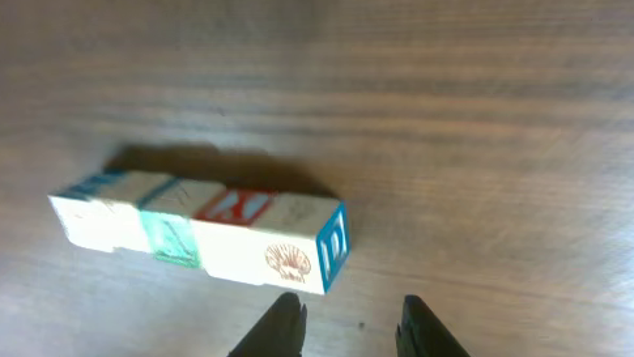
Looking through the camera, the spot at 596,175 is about 5 inches away.
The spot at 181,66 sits 8 inches from the camera.
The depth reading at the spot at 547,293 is 7 inches.
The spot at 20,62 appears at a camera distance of 9 inches.
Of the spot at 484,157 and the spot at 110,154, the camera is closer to the spot at 484,157.
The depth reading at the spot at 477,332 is 8 inches.
